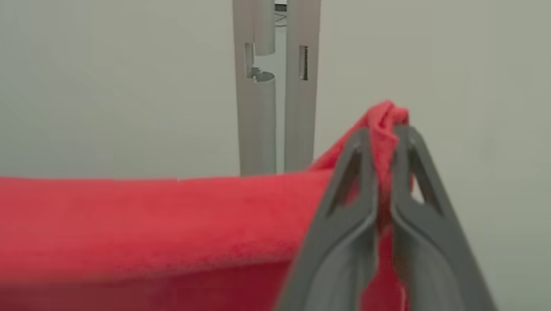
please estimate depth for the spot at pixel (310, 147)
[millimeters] 512 millimeters
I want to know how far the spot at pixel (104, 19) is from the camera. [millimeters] 482 millimeters
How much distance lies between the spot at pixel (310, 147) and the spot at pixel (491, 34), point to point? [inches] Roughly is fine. 8 inches
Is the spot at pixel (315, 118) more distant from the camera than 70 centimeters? No
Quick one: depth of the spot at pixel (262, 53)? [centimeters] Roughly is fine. 47 centimeters
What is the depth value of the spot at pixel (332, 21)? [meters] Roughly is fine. 0.45 meters
